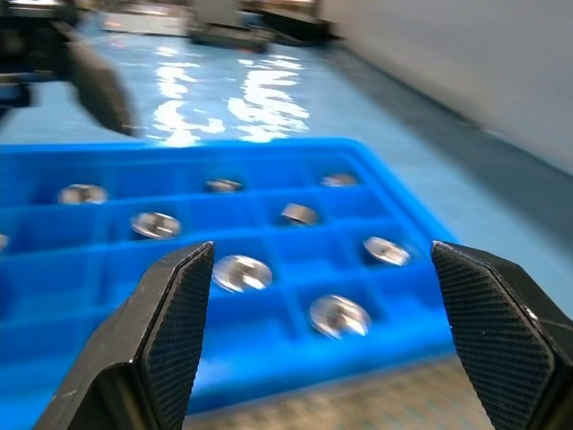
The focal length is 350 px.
Question: By how much does the camera's distance to point (140, 226) exceed its distance to point (80, 408) in cm?
Answer: 19.5cm

Question: In the actual world, the blue tray near (269, 270) is how far from point (542, 315) in cm?
Answer: 18.0cm

Question: camera to the blue tray near (269, 270) distance pls
I need it in cm.
Answer: 23.5cm

